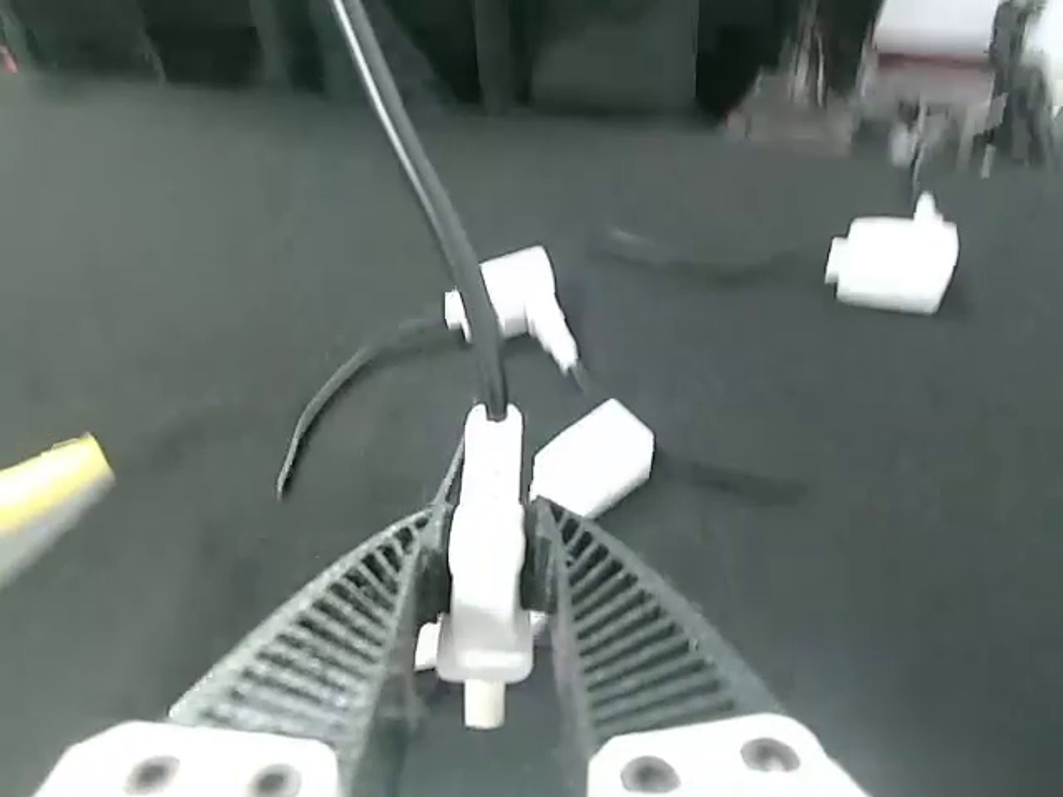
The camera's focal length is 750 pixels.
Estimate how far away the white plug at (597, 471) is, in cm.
32.3
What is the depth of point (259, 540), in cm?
33.4
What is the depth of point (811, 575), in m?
0.30
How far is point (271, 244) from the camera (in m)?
0.44
